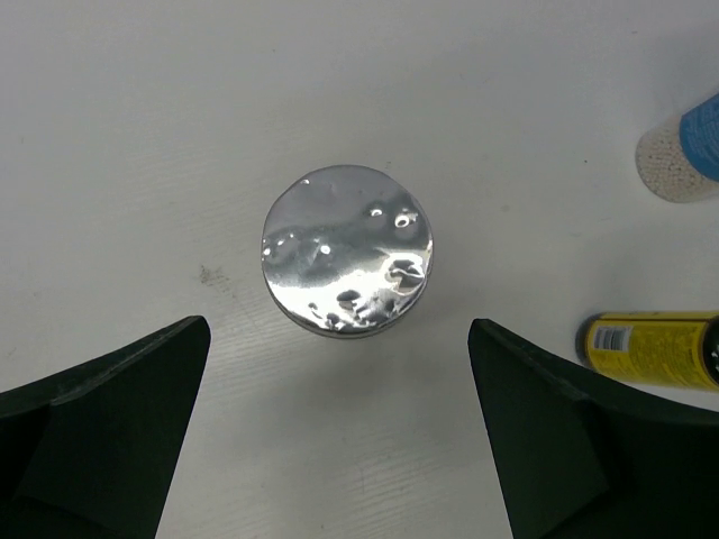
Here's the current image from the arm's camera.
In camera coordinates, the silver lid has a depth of 6 inches.
